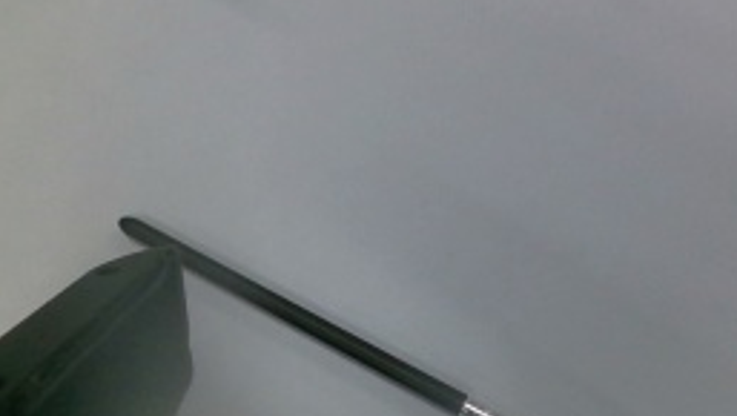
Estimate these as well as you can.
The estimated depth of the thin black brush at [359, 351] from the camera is 17.2cm.
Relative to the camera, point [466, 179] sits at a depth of 18.7cm.
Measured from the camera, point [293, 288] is 18.2cm away.
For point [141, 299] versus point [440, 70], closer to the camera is point [141, 299].
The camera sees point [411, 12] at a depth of 21.1cm.
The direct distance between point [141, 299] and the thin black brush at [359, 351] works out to 10.0cm.
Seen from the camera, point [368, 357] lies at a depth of 17.1cm.
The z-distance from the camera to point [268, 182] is 19.5cm.
